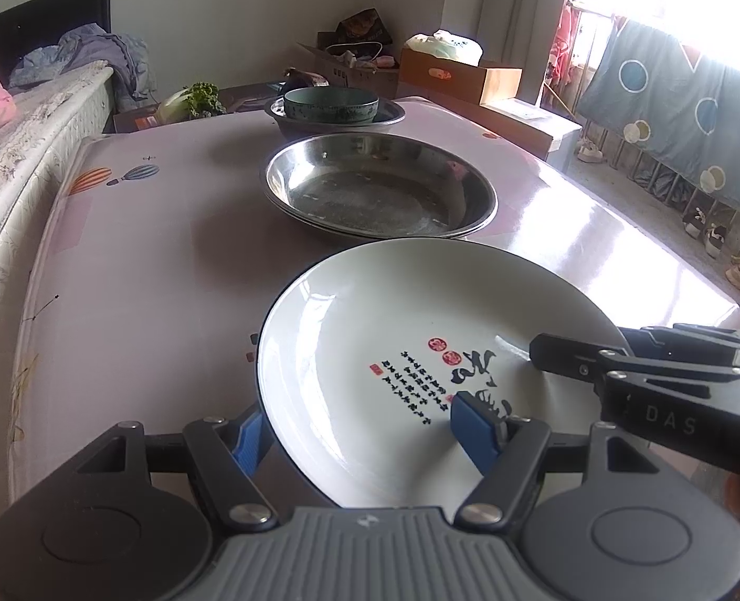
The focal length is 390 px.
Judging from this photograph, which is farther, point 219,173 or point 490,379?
point 219,173

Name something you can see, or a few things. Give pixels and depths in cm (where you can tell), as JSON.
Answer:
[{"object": "green bowl", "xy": [331, 103]}, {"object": "white plate", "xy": [389, 329], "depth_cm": 19.5}, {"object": "wide steel basin", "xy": [379, 187], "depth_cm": 35.9}]

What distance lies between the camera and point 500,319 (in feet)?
0.684

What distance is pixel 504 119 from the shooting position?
100.2 centimetres

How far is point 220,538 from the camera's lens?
54mm

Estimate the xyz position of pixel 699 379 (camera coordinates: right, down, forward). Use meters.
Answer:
(0.123, 0.029, 0.105)

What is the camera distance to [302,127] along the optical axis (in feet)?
1.264

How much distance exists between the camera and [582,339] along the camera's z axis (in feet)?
0.616

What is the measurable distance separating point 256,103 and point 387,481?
82.4 cm

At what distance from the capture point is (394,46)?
5.133 ft

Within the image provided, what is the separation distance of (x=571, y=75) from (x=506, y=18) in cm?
126.8

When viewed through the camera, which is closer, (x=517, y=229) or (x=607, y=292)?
(x=607, y=292)

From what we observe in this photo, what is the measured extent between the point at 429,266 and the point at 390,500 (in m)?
0.130

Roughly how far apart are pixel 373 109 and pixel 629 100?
234.4cm

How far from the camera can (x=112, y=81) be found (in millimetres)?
1115

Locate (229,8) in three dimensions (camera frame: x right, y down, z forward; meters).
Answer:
(-0.653, -1.374, 1.364)

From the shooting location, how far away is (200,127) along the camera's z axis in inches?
19.02

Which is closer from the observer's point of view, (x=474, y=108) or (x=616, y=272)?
(x=616, y=272)
